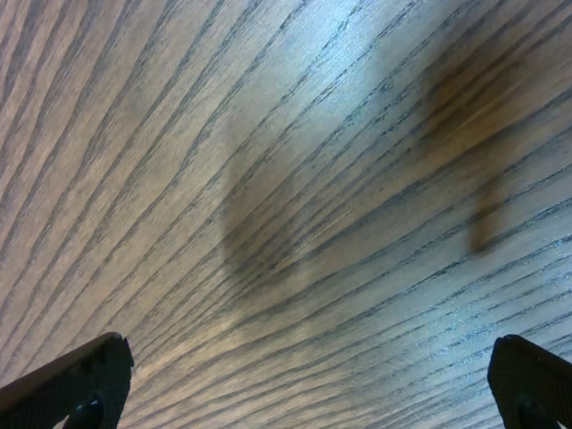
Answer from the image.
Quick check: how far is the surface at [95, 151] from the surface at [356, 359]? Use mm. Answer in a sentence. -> The straight-line distance between the surface at [95, 151] and the surface at [356, 359] is 121 mm.
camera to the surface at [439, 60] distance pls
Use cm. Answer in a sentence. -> Seen from the camera, the surface at [439, 60] lies at a depth of 9.7 cm.
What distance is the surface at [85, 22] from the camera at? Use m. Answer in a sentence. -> The surface at [85, 22] appears at a camera distance of 0.125 m.
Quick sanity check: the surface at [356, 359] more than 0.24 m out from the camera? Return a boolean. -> False
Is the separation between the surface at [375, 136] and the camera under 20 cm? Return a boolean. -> True
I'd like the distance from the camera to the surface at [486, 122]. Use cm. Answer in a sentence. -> The range from the camera to the surface at [486, 122] is 9.9 cm.
